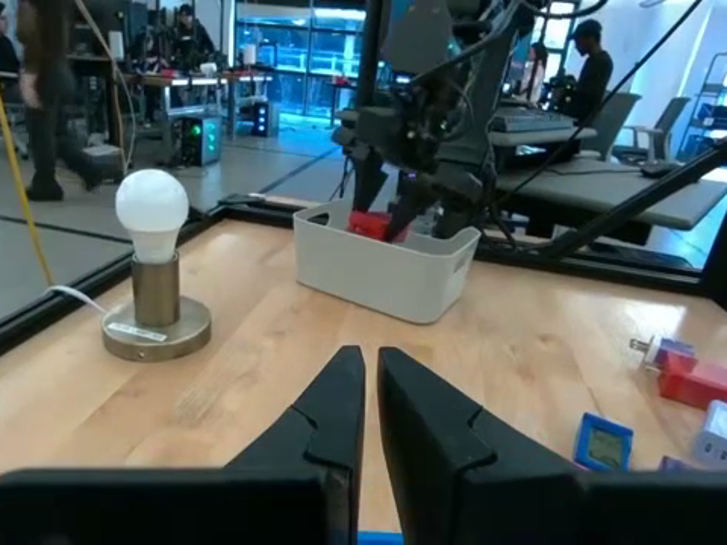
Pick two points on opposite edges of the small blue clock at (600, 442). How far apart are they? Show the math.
True size ≈ 3.9 cm
Edge pixels: (576, 439), (631, 448)
Size in the image = √((631 - 576)² + (448 - 439)²) = 56 px
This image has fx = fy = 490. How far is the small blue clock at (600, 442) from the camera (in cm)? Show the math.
Depth = focal length · true size / size in the image = 490 · 3.9 / 56 = 34.1 cm
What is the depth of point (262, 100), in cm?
486.1
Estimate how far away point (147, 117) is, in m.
4.57
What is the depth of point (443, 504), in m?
0.07
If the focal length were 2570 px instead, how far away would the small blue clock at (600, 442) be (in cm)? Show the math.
Depth = focal length · true size / size in the image = 2570 · 3.9 / 56 = 179.0 cm
